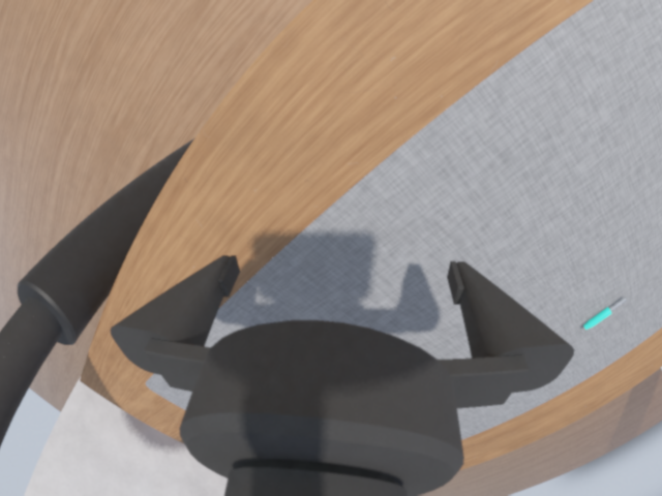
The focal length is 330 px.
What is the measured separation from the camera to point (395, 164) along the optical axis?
0.526 ft

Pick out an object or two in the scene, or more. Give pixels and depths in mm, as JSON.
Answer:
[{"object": "plug", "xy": [603, 314], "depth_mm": 199}]

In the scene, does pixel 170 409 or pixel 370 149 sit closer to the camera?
pixel 370 149

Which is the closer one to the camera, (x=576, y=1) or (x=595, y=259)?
(x=576, y=1)

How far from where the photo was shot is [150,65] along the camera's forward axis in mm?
743

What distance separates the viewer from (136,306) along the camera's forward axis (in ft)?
0.80

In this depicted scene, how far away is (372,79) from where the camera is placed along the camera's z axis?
13.8 cm

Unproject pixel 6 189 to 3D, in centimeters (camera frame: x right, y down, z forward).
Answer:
(-156.0, -27.2, 101.5)

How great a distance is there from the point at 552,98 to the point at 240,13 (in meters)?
0.82

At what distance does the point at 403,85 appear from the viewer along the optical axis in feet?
0.45

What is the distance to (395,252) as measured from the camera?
0.624 ft

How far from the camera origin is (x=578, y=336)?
0.22 meters

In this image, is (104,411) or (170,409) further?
(104,411)

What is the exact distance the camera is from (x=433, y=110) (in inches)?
5.62

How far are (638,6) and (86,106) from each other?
1.26 metres

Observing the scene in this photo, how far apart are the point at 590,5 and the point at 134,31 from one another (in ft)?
3.40

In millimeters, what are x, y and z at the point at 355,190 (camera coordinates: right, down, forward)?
(13, -30, 171)

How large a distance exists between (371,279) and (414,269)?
2.7 cm
